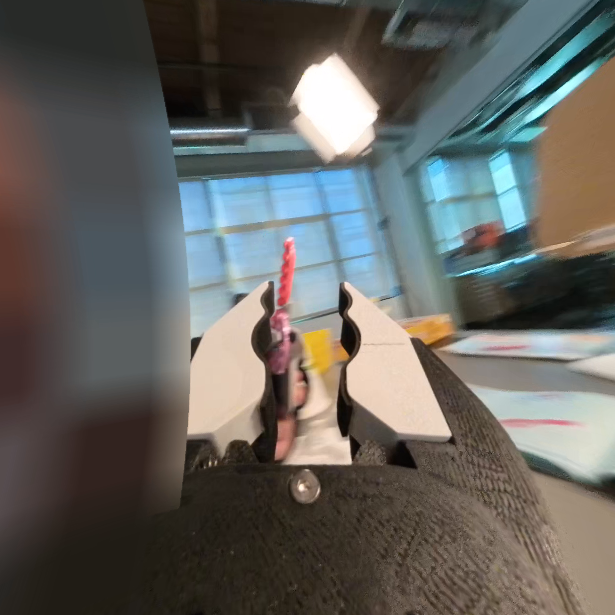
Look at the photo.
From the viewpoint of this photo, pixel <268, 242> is 3.37 m away.
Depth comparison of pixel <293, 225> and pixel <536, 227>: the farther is pixel <293, 225>.
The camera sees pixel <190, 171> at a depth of 3.02 m.
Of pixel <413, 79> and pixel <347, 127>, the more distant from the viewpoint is pixel <413, 79>.
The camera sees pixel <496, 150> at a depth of 4.63 m.
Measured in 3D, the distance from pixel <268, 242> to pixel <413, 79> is 2.52 m.
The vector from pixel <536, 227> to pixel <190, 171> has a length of 3.46 m.
